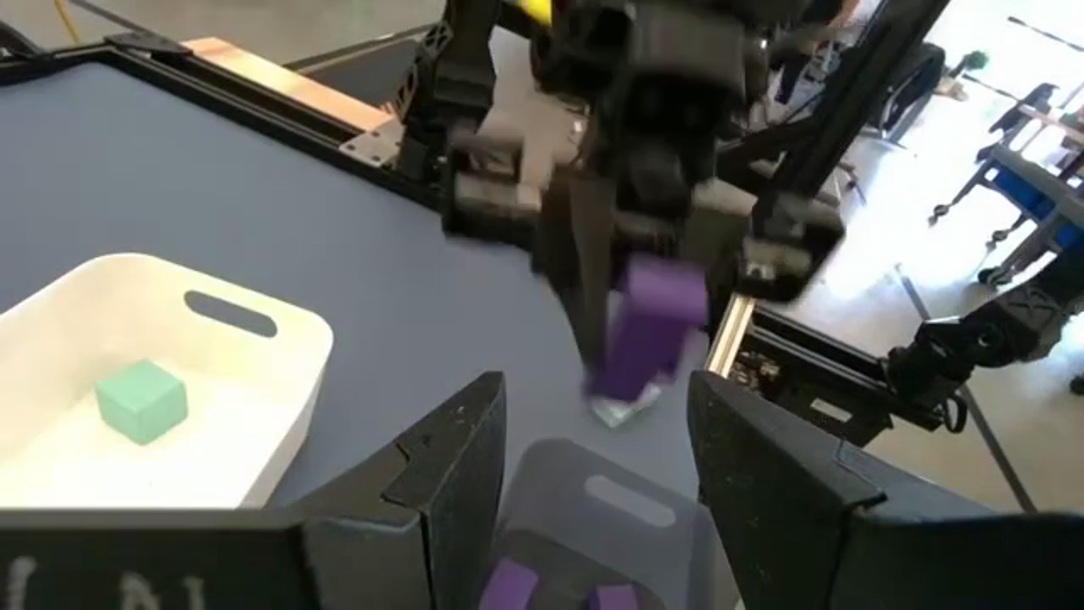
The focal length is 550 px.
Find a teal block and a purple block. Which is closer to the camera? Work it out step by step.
Teal block: at (141, 395), depth ≈ 29.6 cm
Purple block: at (664, 305), depth ≈ 18.0 cm
Depths: 18.0 < 29.6
Answer: purple block
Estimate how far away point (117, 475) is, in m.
0.290
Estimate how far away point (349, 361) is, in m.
0.406
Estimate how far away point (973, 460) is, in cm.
208.7
